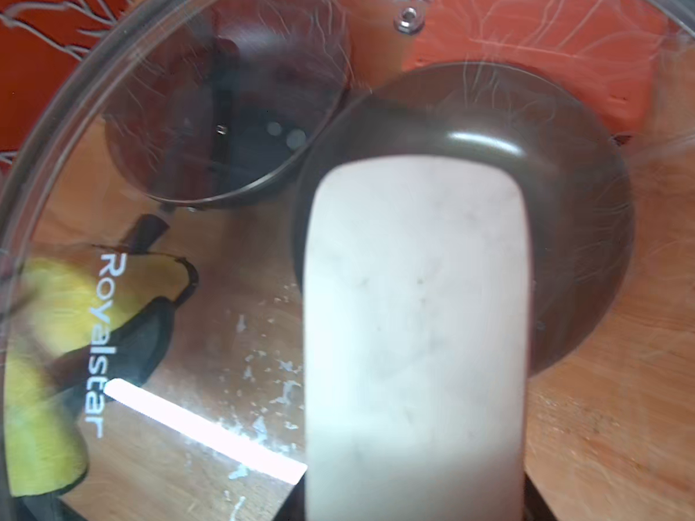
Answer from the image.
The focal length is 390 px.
Which of point (102, 11) or point (643, 512) is the shorter distance from the camera? Answer in JSON.

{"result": "point (643, 512)"}

What's the spatial distance between point (690, 24) and point (102, 11) (inches)? A rough figure will do. Answer in JSON.

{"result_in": 37}

how far is point (580, 480) from point (643, 512) in real life
Measure in inches. A rough figure will do. Answer in JSON.

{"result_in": 2}

Between point (668, 506) and point (686, 8), which is nearer the lens? Answer in JSON.

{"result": "point (686, 8)"}

Let me check the distance from point (686, 8) to point (668, 506). Measure in inches. A rough figure will do. Answer in JSON.

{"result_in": 14}

Point (147, 34) vs point (690, 24): is the first one nearer the camera? Answer in JSON.

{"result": false}

